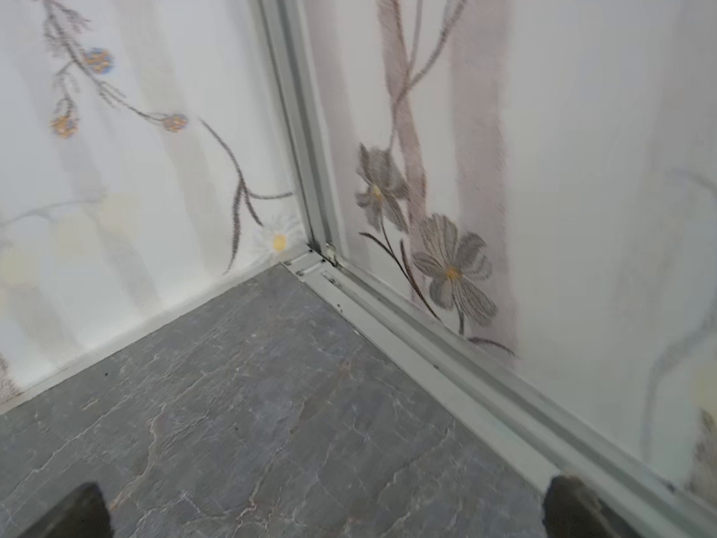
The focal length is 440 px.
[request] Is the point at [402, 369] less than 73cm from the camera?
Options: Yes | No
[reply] Yes
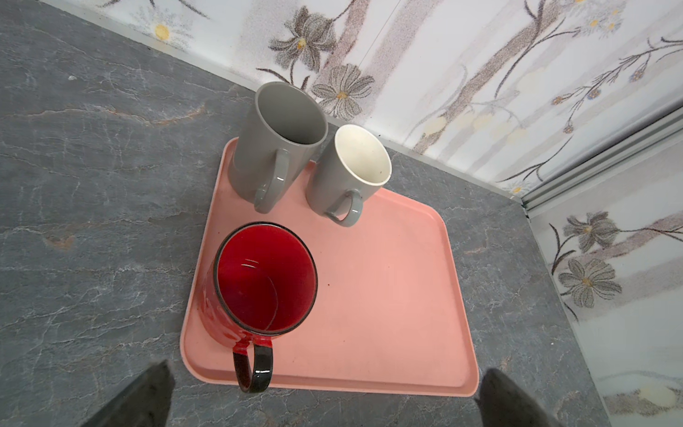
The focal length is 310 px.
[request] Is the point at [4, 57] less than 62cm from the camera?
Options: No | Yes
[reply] Yes
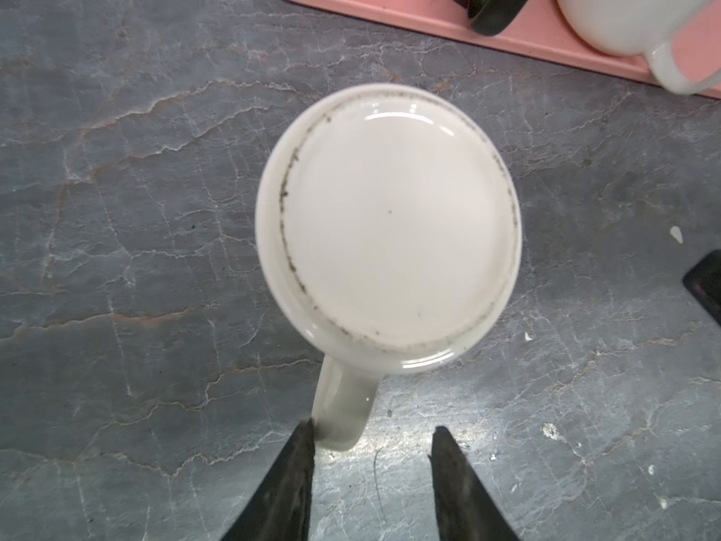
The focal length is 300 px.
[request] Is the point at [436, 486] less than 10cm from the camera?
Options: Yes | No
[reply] Yes
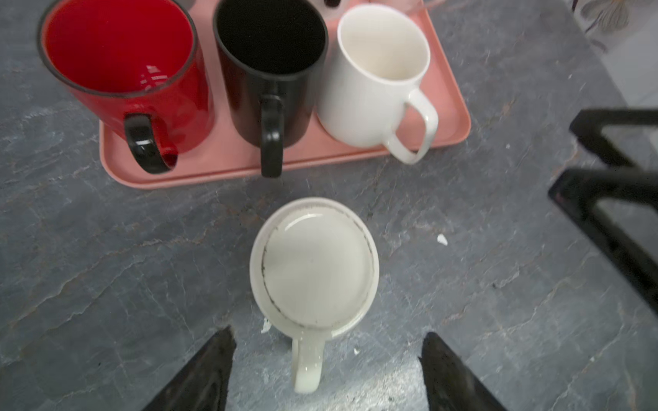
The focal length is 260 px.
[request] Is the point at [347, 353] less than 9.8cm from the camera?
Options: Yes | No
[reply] No
